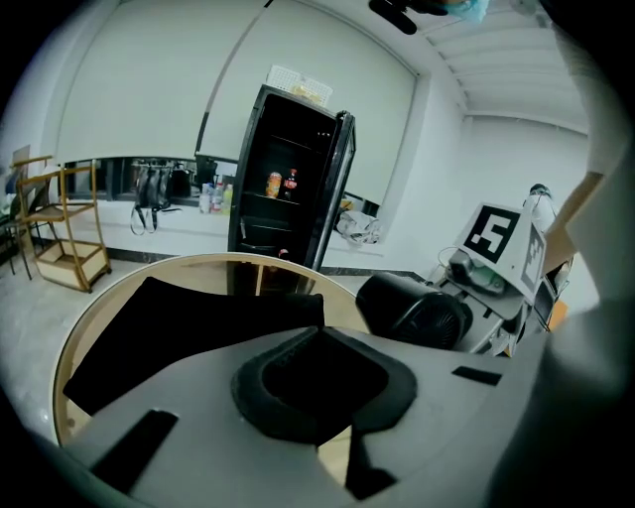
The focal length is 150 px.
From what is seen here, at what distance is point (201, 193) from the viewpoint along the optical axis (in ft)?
2.648

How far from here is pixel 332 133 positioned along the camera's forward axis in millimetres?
571

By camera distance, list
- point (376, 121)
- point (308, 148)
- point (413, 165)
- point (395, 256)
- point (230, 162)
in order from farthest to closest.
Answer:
point (395, 256) > point (413, 165) > point (376, 121) > point (230, 162) > point (308, 148)

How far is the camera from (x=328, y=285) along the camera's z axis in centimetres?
42.6

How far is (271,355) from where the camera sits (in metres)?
0.067

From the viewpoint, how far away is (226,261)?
1.313ft

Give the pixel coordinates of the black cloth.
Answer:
(189, 333)

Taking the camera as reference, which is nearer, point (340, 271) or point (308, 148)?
point (308, 148)

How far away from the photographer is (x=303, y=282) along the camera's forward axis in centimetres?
45.6

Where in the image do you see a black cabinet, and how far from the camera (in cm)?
[293,189], 71.4 cm

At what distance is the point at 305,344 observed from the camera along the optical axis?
0.090 m

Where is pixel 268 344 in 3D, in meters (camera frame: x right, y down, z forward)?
(-0.031, 0.055, 0.078)

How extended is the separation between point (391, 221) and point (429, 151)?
0.959 m

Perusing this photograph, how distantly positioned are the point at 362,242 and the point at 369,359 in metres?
1.402

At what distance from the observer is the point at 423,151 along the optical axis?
49.14 inches

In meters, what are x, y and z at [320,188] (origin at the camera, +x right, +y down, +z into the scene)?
(0.002, -0.287, 0.637)

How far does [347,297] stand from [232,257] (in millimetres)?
346

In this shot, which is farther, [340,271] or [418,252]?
[418,252]

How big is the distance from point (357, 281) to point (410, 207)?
1.013 meters
